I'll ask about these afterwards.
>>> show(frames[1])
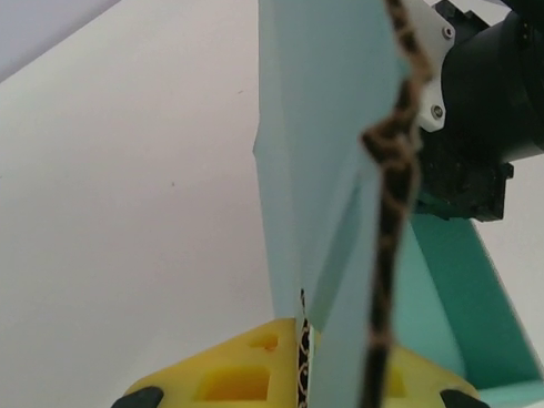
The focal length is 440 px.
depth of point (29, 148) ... 426mm
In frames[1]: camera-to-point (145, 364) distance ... 313mm
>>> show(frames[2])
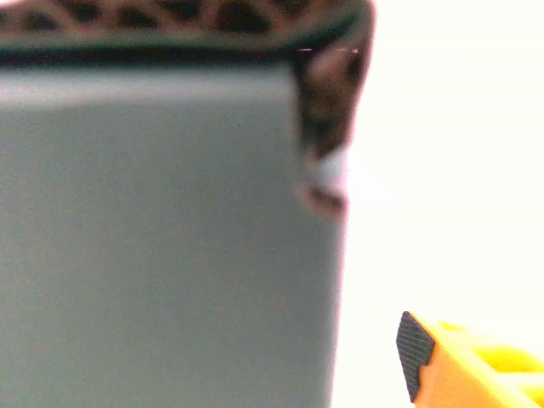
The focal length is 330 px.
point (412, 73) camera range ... 200mm
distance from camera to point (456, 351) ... 67mm
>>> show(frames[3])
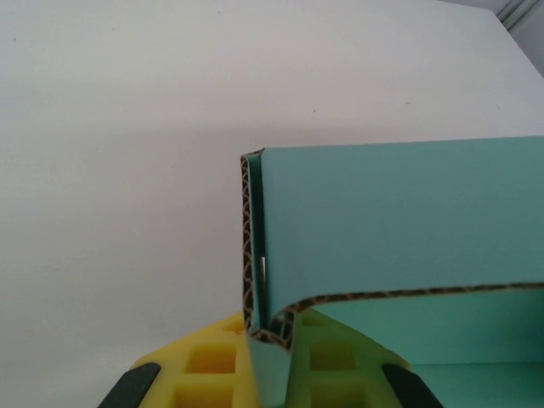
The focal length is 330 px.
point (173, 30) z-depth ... 331mm
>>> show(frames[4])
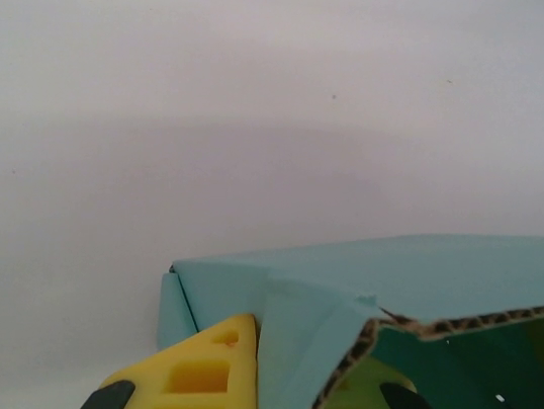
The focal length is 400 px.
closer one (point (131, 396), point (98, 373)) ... point (131, 396)
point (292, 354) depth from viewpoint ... 65mm
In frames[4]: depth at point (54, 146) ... 187mm
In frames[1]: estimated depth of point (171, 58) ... 496mm
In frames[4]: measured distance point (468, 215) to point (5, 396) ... 286mm
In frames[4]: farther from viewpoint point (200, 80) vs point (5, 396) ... point (200, 80)
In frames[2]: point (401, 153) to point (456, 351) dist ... 175mm
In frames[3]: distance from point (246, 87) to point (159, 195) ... 146mm
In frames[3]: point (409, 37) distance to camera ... 469mm
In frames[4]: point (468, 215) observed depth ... 287mm
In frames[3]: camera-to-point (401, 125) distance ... 369mm
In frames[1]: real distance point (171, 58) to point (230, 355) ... 474mm
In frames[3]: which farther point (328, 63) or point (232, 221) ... point (328, 63)
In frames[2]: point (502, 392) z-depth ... 55mm
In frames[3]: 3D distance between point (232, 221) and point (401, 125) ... 233mm
